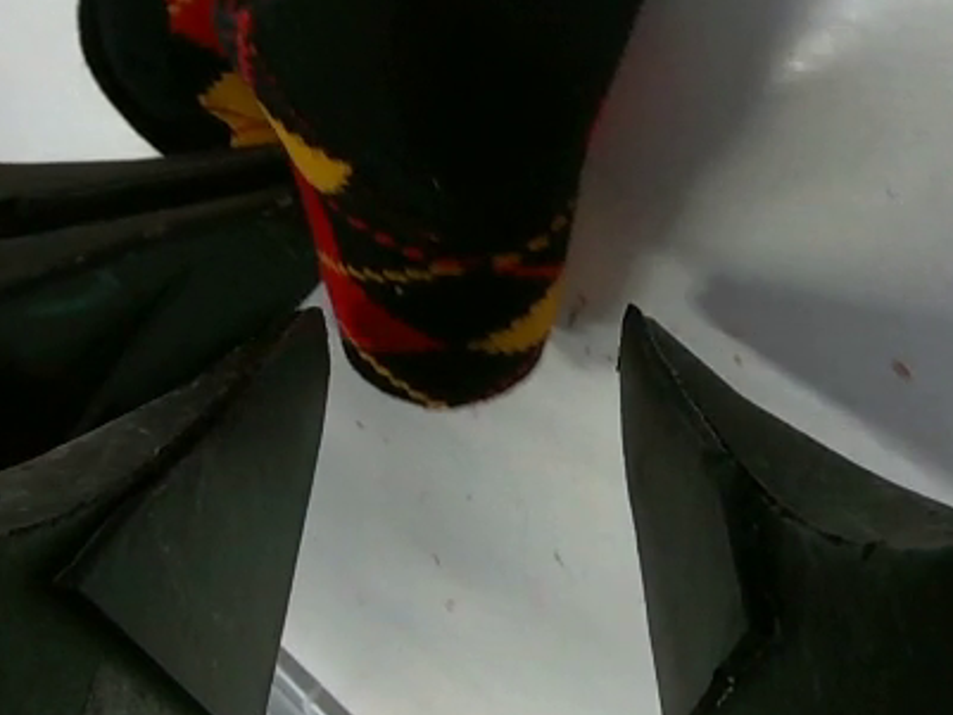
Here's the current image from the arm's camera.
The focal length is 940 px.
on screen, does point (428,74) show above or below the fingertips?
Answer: above
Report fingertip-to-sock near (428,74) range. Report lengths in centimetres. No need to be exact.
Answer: approx. 5 cm
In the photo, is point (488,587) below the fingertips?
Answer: yes
